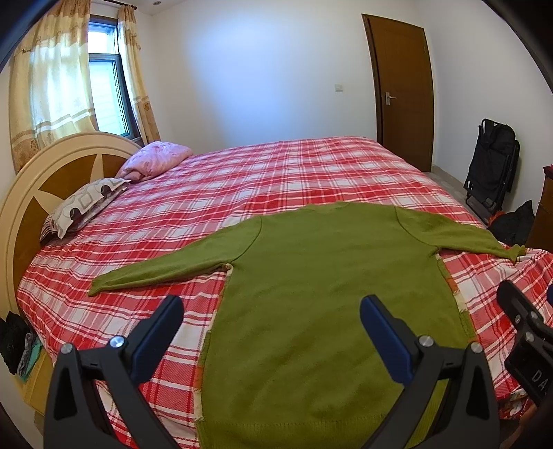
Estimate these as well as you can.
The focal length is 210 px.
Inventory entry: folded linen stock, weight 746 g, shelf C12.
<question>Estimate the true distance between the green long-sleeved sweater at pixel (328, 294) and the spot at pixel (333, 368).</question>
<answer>12.2 centimeters.</answer>
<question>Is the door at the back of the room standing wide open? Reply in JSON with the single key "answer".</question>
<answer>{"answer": "no"}</answer>
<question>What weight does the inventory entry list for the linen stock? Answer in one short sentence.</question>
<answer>The listed weight is 746 g.</answer>
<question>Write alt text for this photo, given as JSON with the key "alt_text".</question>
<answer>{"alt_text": "A long-sleeved top spread flat on a checked bedspread, with black gripper parts in the foreground."}</answer>
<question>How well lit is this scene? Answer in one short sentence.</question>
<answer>The room is brightly and fairly evenly lit.</answer>
